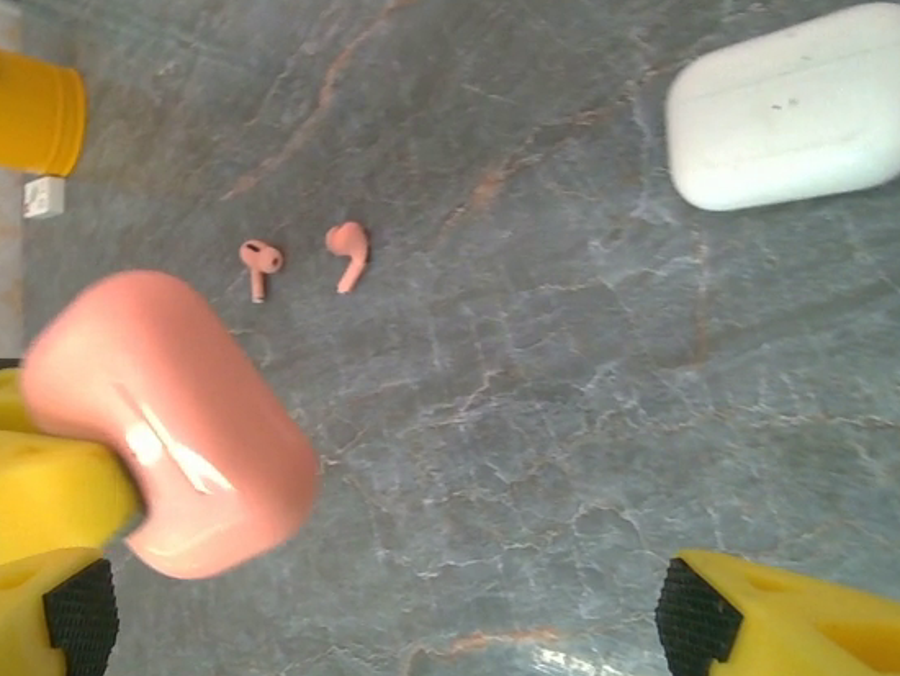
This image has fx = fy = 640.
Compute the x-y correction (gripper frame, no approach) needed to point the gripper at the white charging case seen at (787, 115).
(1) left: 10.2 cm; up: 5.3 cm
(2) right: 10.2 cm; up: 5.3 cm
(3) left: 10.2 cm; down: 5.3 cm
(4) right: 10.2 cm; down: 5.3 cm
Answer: 2
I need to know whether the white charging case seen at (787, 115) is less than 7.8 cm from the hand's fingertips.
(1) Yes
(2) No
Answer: 2
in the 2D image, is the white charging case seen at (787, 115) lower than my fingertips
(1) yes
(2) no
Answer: 2
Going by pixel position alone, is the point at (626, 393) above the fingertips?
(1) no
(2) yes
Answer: 2
